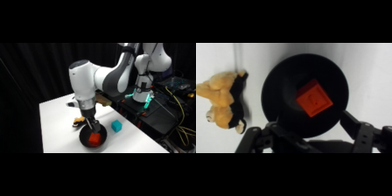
i need the depth for the point at (347, 73)
26.1 centimetres
What depth does the camera see the point at (323, 47) at?
24.2 centimetres
camera to the point at (312, 50) longer than camera to the point at (363, 95)?
no
Find the depth of the black bowl at pixel (276, 87).
24.6 centimetres
does the point at (202, 102) sit further than 40 centimetres away from the lens
no
I'm wondering how far the point at (202, 102) is from the black bowl at pixel (276, 87).
19.1 centimetres
How far into the scene is the point at (283, 111), counting from the camera?
26.5 centimetres
